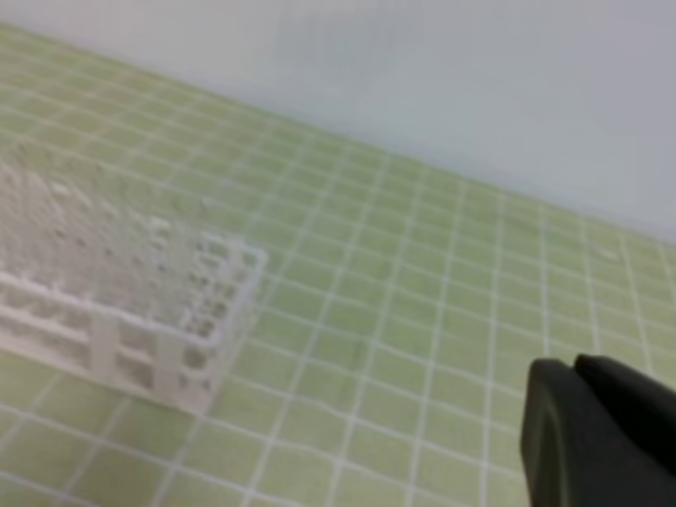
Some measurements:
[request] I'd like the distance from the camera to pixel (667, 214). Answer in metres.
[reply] 0.744 metres.
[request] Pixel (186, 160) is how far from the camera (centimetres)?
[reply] 64.3 centimetres.
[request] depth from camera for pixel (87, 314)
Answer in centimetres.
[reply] 38.6 centimetres.
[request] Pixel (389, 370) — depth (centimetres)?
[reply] 48.1 centimetres.
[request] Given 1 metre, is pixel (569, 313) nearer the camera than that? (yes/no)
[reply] Yes.
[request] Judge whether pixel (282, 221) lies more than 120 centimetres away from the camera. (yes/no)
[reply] No.
